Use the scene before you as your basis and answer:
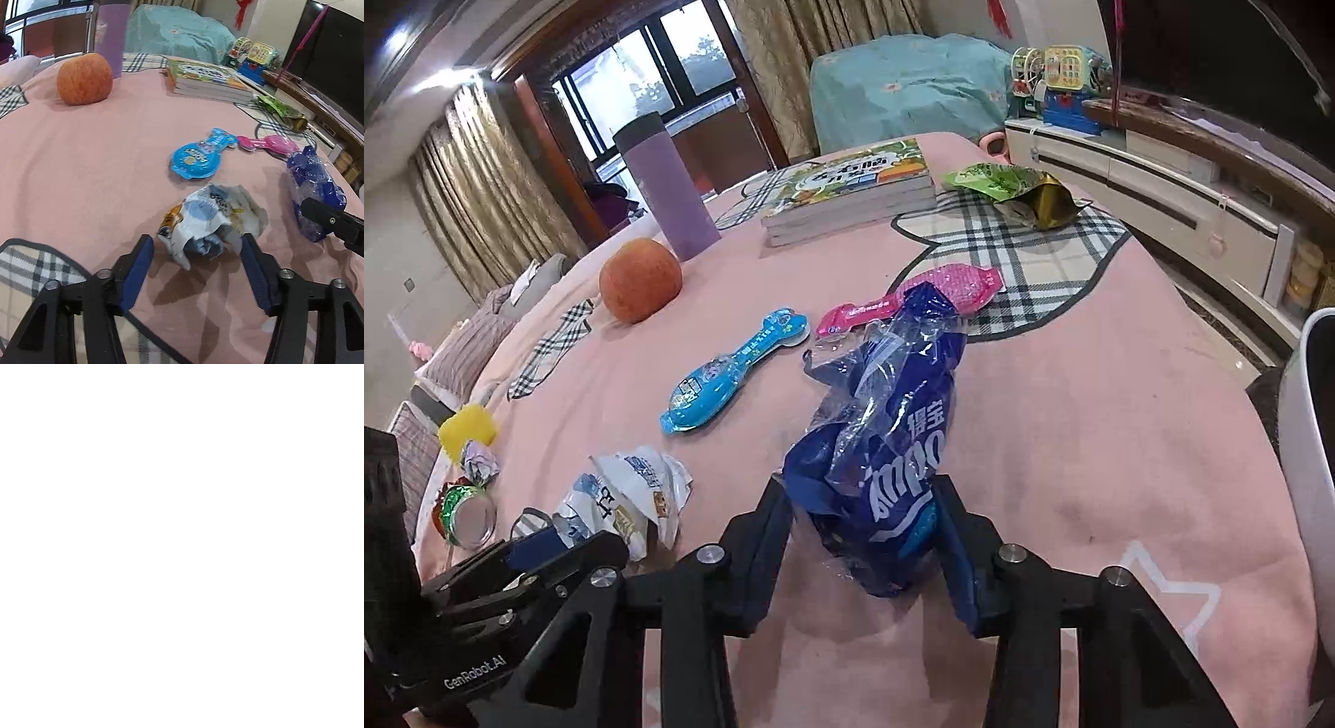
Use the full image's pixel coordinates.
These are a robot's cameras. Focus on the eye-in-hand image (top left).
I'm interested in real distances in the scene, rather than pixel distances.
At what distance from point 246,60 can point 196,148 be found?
1554 millimetres

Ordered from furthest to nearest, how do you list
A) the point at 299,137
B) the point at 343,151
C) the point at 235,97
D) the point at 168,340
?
the point at 343,151 > the point at 235,97 > the point at 299,137 > the point at 168,340

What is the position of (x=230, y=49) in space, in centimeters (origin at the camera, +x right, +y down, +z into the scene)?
(40.1, -116.5, 134.5)

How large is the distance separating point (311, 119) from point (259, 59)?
0.652 m

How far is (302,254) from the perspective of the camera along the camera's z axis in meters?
0.142

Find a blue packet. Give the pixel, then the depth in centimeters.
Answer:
(199, 157), 18.3 centimeters

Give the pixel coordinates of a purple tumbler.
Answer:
(111,32)

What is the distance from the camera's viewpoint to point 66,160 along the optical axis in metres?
0.165

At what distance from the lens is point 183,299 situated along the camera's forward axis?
106mm

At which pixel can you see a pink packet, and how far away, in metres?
(269, 142), 0.245 metres

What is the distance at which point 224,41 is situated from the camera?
4.286 feet

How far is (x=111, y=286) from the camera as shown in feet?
0.225

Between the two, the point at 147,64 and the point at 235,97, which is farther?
the point at 147,64

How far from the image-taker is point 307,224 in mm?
151

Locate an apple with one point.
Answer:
[84,79]

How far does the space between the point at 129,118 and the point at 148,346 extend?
0.794 ft

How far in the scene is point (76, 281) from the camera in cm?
9.7

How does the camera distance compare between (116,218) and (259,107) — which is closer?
(116,218)

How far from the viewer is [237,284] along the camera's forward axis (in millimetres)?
118

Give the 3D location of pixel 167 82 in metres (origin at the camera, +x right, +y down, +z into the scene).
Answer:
(-0.032, -0.201, 0.350)

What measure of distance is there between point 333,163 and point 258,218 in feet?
3.807
